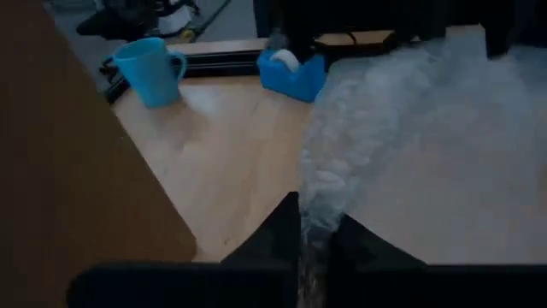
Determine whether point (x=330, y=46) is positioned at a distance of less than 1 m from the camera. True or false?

True

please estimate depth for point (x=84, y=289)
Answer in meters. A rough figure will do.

0.03 m

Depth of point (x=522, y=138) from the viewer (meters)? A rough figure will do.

0.30 m

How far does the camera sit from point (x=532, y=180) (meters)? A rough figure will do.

0.27 m

